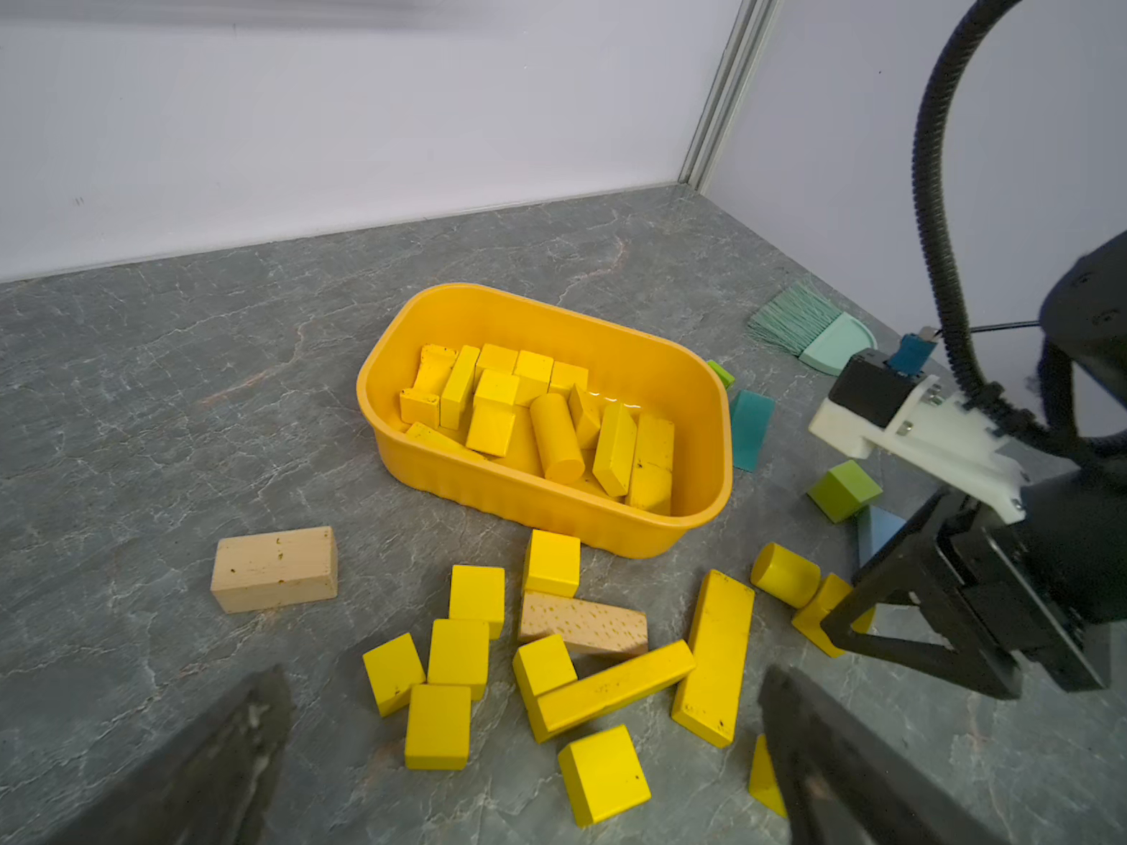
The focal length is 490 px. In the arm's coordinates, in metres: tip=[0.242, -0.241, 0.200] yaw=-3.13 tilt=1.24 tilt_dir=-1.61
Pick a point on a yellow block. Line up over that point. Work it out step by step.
Yellow block: at (709, 693)
Spot straight below the gripper: (451, 830)
Gap right in the picture ≈ 0.136 m
Gap up in the picture ≈ 0.056 m
Picture right, in the arm's axes = (cos(yaw), sin(yaw)) = (cos(-3.13), sin(-3.13)) = (-1.000, -0.012)
Picture up, in the arm's axes = (-sin(yaw), cos(yaw)) = (0.012, -1.000)
Move = gap right × picture right + gap up × picture up = 0.136 × (-1.000, -0.012) + 0.056 × (0.012, -1.000) = (-0.135, -0.058) m
Target = tip + move = (0.242, -0.241) + (-0.135, -0.058) = (0.107, -0.299) m
Length of the move = √((-0.135)² + (-0.058)²) = 0.147 m
Lined up already (within 0.02 m)? 0.147 ≥ 0.02, so no
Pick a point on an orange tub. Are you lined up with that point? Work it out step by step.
Orange tub: at (646, 372)
Spot straight below the gripper: (451, 830)
Gap right in the picture ≈ 0.132 m
Gap up in the picture ≈ 0.272 m
Picture right, in the arm's axes = (cos(yaw), sin(yaw)) = (cos(-3.13), sin(-3.13)) = (-1.000, -0.012)
Picture up, in the arm's axes = (-sin(yaw), cos(yaw)) = (0.012, -1.000)
Move = gap right × picture right + gap up × picture up = 0.132 × (-1.000, -0.012) + 0.272 × (0.012, -1.000) = (-0.129, -0.274) m
Target = tip + move = (0.242, -0.241) + (-0.129, -0.274) = (0.113, -0.515) m
Length of the move = √((-0.129)² + (-0.274)²) = 0.303 m
Lined up (within 0.02 m)? 0.303 ≥ 0.02, so no
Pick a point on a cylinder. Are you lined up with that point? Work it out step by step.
Cylinder: at (785, 576)
Spot straight below the gripper: (451, 830)
Gap right in the picture ≈ 0.200 m
Gap up in the picture ≈ 0.120 m
Picture right, in the arm's axes = (cos(yaw), sin(yaw)) = (cos(-3.13), sin(-3.13)) = (-1.000, -0.012)
Picture up, in the arm's axes = (-sin(yaw), cos(yaw)) = (0.012, -1.000)
Move = gap right × picture right + gap up × picture up = 0.200 × (-1.000, -0.012) + 0.120 × (0.012, -1.000) = (-0.199, -0.122) m
Target = tip + move = (0.242, -0.241) + (-0.199, -0.122) = (0.043, -0.363) m
Length of the move = √((-0.199)² + (-0.122)²) = 0.233 m
Lined up (within 0.02 m)? 0.233 ≥ 0.02, so no
